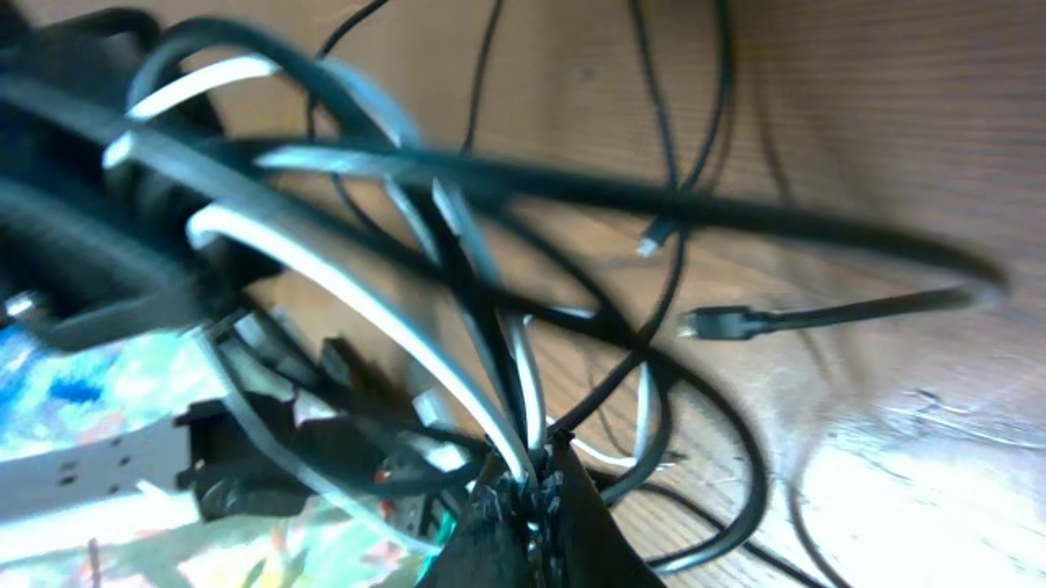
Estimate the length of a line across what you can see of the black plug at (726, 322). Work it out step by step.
True size ≈ 4.0 cm
Edges: (679, 322), (770, 322)
Size in pixels = 770 - 679 = 91 px
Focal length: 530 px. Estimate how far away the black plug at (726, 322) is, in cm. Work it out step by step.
Depth = focal length · true size / size in pixels = 530 · 4.0 / 91 = 23.3 cm
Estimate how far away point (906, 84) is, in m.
0.179
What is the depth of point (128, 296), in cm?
10.2
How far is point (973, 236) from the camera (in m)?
0.163
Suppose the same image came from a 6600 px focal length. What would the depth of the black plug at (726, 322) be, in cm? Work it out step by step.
Depth = focal length · true size / size in pixels = 6600 · 4.0 / 91 = 290.1 cm
